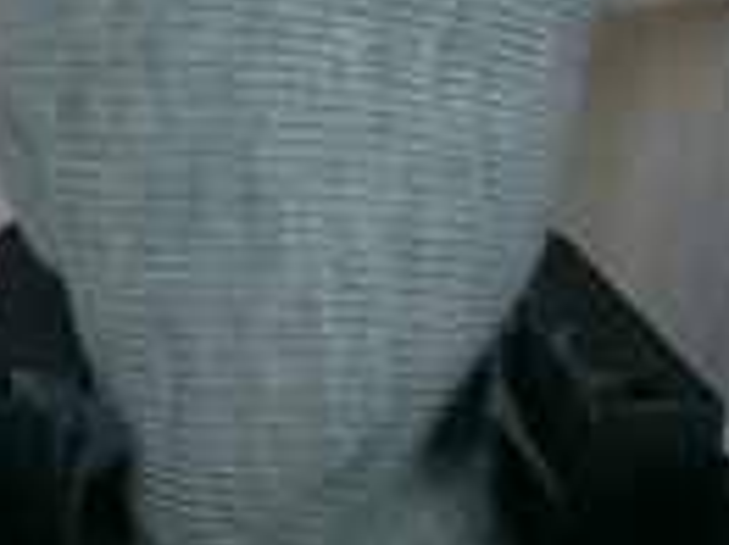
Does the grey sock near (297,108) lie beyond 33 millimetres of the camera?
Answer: yes
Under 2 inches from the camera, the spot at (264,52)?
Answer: no
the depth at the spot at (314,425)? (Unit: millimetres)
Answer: That's 82 millimetres.
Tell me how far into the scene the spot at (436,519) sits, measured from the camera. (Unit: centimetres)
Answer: The depth is 8.8 centimetres.
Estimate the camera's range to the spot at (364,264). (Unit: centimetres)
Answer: 8.2 centimetres, roughly.
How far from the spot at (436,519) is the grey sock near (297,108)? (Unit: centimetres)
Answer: They're about 3.1 centimetres apart.
